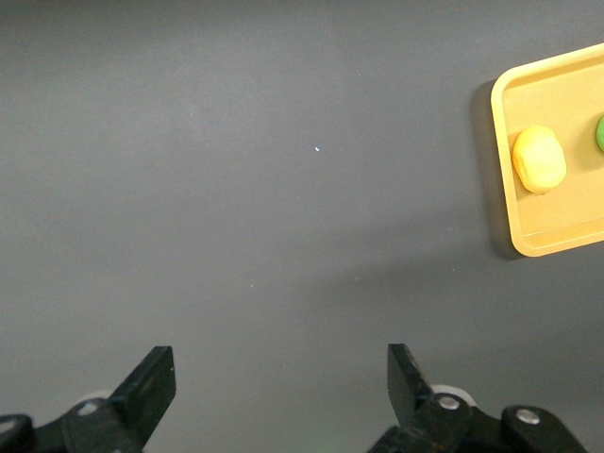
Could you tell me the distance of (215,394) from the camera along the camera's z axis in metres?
0.597

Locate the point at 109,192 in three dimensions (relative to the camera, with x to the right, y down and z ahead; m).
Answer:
(-0.284, -0.055, 0.530)

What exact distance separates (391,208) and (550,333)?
0.334 meters

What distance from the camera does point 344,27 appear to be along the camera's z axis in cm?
48.7

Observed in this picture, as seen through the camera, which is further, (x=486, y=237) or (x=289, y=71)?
(x=486, y=237)

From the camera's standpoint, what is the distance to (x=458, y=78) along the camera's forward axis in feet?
1.642

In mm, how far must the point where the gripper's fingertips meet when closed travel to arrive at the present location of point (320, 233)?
385

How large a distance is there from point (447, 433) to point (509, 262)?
0.538 meters

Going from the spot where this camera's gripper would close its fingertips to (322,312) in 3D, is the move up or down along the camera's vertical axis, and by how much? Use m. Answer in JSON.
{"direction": "down", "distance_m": 0.066}

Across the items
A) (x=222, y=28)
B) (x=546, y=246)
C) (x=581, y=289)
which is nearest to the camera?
(x=222, y=28)

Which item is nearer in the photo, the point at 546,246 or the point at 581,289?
the point at 546,246

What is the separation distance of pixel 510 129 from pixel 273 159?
336 mm

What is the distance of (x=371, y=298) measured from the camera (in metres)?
0.565

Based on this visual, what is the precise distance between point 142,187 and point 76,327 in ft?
0.834

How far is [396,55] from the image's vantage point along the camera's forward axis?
494 mm

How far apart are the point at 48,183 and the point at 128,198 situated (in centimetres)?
11.7

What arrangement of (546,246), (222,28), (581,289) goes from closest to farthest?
(222,28), (546,246), (581,289)

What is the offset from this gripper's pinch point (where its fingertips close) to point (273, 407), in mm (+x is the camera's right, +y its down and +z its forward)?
(-42, 230, 439)

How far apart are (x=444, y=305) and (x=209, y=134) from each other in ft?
1.430

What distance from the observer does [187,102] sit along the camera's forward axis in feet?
1.658

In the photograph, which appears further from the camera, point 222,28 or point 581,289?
point 581,289

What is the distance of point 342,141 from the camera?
517 mm

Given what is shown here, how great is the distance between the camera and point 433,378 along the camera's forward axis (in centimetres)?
59.4

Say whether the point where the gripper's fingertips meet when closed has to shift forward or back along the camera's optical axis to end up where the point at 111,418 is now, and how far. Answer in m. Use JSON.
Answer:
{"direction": "back", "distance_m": 0.064}

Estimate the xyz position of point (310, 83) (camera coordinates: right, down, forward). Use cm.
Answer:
(0.7, -20.2, 50.1)

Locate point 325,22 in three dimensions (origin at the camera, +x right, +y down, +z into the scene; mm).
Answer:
(27, -279, 486)

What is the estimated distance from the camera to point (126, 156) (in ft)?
1.705
